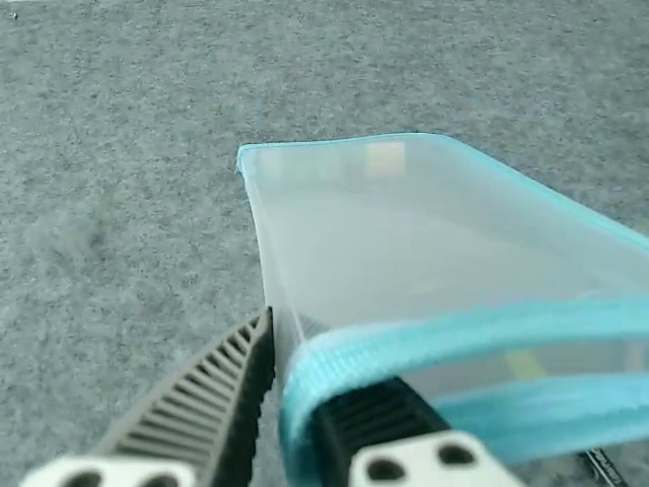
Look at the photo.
The spot at (86, 327) appears at a camera distance of 0.23 meters.
Out of the spot at (143, 43) and the spot at (592, 126), the one further from the camera is the spot at (143, 43).
Seen from the camera, the spot at (133, 61) lies at a depth of 0.34 meters.
The spot at (443, 73) appears at a camera distance of 0.33 meters.
Of the spot at (289, 40) and the spot at (465, 130), the one with the larger depth is the spot at (289, 40).
